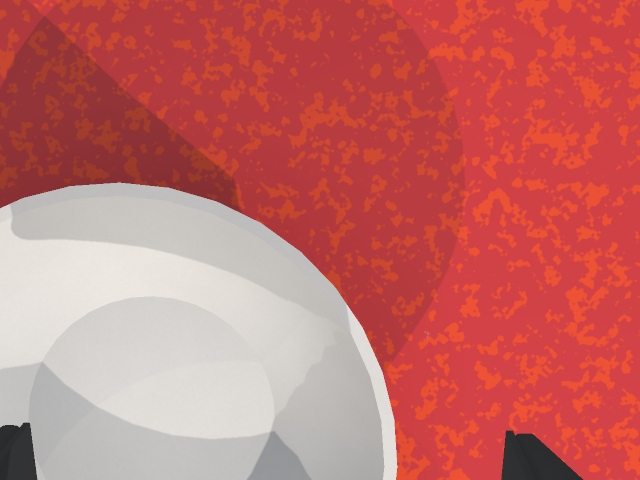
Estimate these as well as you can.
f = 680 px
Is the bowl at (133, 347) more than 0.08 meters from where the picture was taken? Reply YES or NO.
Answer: YES
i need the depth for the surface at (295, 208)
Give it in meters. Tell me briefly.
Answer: The z-distance from the camera to the surface at (295, 208) is 0.190 meters.
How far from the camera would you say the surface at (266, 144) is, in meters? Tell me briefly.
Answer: The depth of the surface at (266, 144) is 0.189 meters.
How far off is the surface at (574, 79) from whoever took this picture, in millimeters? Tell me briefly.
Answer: The surface at (574, 79) lies at roughly 189 millimeters from the camera.
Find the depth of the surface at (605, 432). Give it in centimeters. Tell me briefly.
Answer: The distance between the lens and the surface at (605, 432) is 19.4 centimeters.
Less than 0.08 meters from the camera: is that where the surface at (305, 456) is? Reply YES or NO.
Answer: NO
